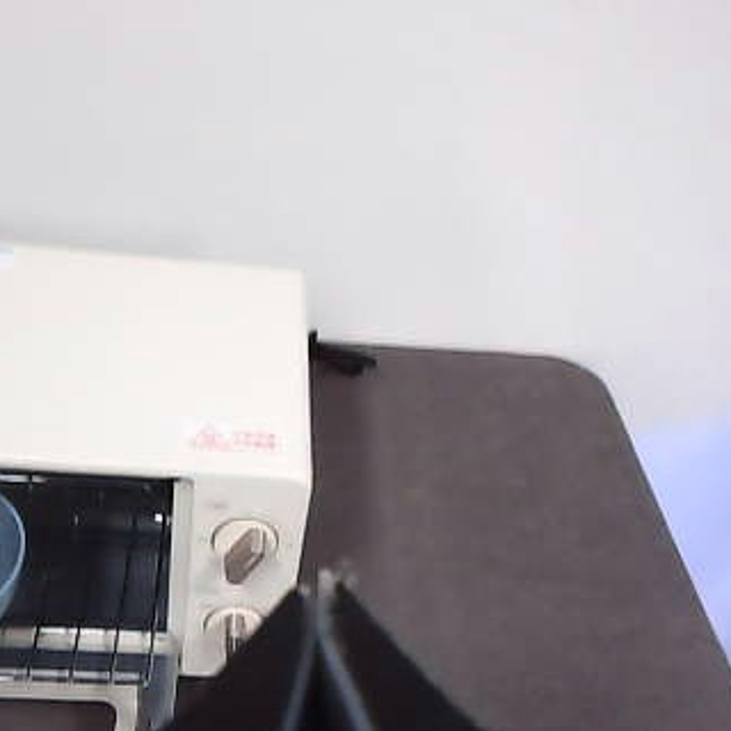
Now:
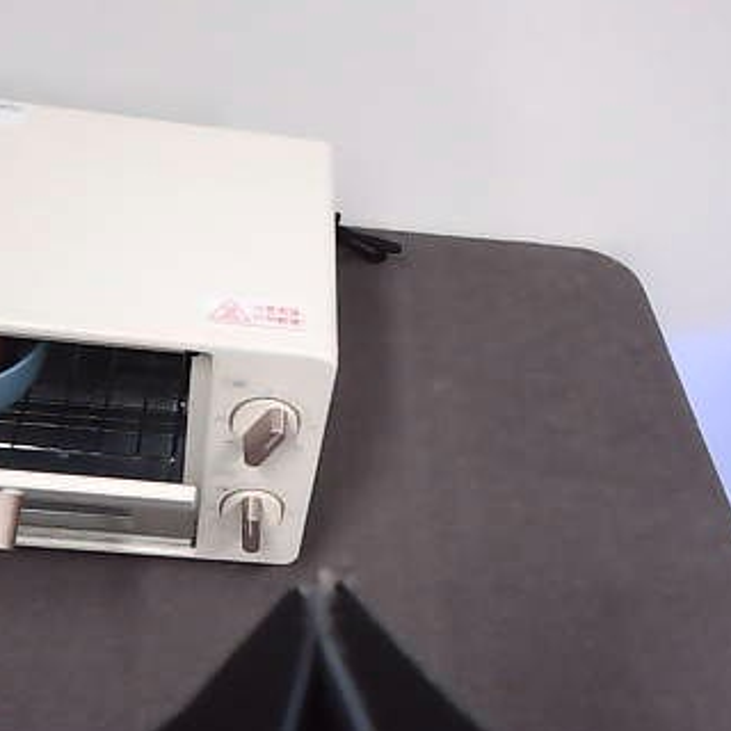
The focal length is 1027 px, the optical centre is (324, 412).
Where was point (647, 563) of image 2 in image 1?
[623, 664]
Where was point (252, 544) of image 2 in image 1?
hidden
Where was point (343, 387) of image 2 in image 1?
[321, 503]
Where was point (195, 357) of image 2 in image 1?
[177, 483]
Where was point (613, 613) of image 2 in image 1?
[592, 716]
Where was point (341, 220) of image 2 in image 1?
[318, 339]
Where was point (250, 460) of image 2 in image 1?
[231, 578]
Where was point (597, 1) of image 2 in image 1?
[548, 132]
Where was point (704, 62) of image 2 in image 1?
[652, 184]
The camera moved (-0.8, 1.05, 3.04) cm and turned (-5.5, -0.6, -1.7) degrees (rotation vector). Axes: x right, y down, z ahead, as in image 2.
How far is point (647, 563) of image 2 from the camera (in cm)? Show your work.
Match in image 1: (623, 664)
Lens distortion: small
Corrected for the turn = (623, 664) rotated by (5.5, 0.6, 1.7) degrees = (623, 571)
Parallax in x = 623 − 647 = -24 px
Pixels from centre = 623 − 324 = 299 px
Depth = (focal length × move right − pixels from centre × move ahead) / parallax = (1027 × (-0.8) − 299 × 3.04) / (-24) = (-821.6 − 908.96) / (-24) = -1730.56 / (-24) = 72.1 cm
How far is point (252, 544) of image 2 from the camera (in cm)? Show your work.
Match in image 1: hidden, so can't triangulate
Estimated depth ≈ 59.9 cm
